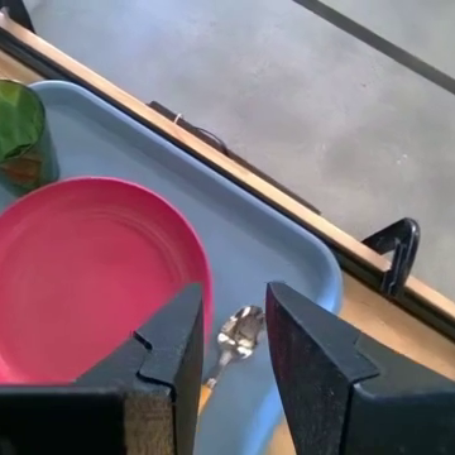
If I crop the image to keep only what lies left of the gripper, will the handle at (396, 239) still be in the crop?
no

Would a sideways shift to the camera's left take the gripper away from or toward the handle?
away from

